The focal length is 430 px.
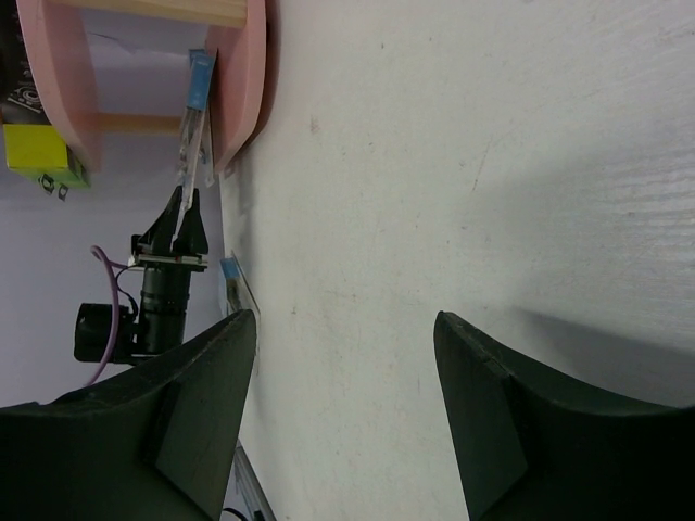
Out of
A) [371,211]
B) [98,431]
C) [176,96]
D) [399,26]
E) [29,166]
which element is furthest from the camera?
[176,96]

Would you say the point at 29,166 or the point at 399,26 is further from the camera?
the point at 29,166

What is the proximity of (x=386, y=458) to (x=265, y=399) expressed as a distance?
325 mm

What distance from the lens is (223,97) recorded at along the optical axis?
1.655 ft

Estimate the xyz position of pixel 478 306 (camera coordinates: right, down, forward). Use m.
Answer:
(0.053, 0.019, 0.171)

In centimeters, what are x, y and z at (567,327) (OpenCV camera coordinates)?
(7.0, 2.1, 13.3)

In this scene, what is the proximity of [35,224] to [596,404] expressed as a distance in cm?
82.2

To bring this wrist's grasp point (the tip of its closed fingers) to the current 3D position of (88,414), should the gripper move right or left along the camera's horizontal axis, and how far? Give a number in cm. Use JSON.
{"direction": "left", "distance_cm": 3.1}

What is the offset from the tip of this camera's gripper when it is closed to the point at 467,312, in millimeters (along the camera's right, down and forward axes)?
(53, 3, 28)

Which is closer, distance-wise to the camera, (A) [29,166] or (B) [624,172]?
(B) [624,172]

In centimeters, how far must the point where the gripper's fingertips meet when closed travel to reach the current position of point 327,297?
17.3

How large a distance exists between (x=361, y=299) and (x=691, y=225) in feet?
0.609

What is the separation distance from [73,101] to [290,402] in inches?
14.55

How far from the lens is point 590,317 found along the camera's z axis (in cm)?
12.6

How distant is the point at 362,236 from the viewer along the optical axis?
26.0 centimetres

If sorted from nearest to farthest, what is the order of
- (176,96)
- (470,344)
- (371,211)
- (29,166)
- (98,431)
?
(98,431) → (470,344) → (371,211) → (29,166) → (176,96)

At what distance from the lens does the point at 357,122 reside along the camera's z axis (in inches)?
10.08

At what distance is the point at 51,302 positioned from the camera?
27.30 inches

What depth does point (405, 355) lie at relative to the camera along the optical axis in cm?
22.4

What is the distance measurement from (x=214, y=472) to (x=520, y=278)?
4.47 inches

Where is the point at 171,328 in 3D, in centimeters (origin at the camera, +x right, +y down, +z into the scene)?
(-22.0, 8.7, 53.9)

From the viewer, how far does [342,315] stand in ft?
0.977

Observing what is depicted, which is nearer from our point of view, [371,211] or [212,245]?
[371,211]

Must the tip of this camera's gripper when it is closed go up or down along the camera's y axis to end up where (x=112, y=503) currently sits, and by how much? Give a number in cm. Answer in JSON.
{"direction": "down", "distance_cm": 1.9}

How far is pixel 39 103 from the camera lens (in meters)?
0.434

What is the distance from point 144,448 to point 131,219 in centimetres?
76.0

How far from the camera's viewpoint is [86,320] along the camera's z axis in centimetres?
49.7
